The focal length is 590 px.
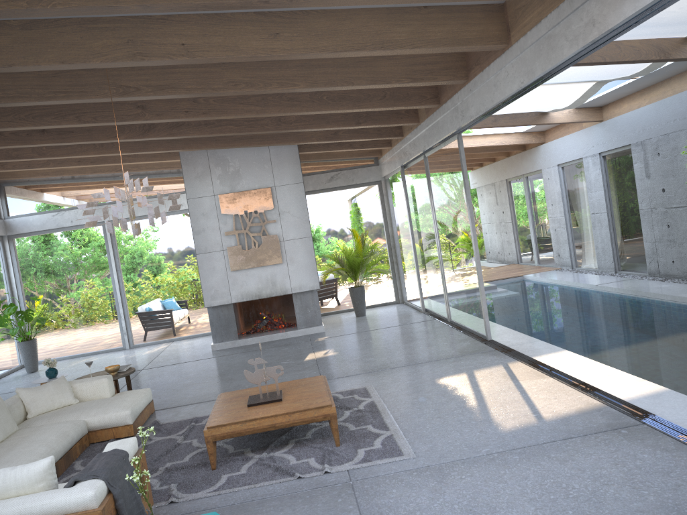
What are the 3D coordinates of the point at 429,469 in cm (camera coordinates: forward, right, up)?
(406, 59, -145)

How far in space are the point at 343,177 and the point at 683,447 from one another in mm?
9582

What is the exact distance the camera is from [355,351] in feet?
27.7

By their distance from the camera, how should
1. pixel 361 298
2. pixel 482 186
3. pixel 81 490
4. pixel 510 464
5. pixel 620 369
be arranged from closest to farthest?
pixel 81 490 < pixel 510 464 < pixel 620 369 < pixel 361 298 < pixel 482 186

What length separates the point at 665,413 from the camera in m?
4.42

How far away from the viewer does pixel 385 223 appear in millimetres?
12807

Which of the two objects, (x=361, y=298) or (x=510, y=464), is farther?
(x=361, y=298)

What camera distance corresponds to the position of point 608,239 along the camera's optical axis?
40.1 feet

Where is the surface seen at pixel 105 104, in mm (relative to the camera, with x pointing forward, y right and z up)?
(7288, -2913, 1878)

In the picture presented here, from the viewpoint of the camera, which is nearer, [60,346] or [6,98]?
[6,98]

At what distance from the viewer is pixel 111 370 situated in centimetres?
703

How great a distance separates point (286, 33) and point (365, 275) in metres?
7.06

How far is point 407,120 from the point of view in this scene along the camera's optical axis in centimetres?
886

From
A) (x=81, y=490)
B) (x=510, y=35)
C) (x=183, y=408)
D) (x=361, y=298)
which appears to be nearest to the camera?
(x=81, y=490)

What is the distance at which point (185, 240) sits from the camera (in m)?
12.4

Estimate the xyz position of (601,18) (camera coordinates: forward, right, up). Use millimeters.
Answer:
(3951, 1713, 1588)

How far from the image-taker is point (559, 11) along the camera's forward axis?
4.42m

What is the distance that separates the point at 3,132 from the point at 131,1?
5511 millimetres

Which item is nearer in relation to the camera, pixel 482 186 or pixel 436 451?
pixel 436 451

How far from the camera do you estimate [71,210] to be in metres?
12.1

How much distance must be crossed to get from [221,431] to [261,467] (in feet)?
1.37

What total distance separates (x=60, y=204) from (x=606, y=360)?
10.6m

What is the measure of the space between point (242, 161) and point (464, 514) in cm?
806
